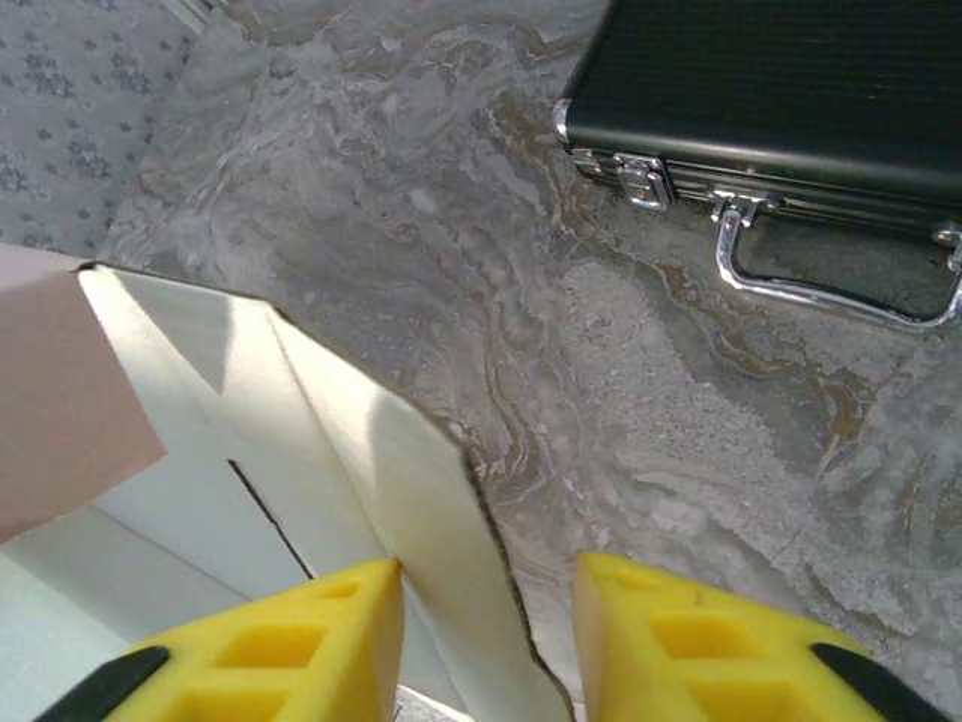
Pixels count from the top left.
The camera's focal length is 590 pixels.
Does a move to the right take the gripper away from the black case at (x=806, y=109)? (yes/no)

no

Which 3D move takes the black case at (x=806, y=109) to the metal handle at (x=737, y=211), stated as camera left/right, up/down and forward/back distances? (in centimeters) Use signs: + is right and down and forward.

(-1.3, 3.3, 3.5)

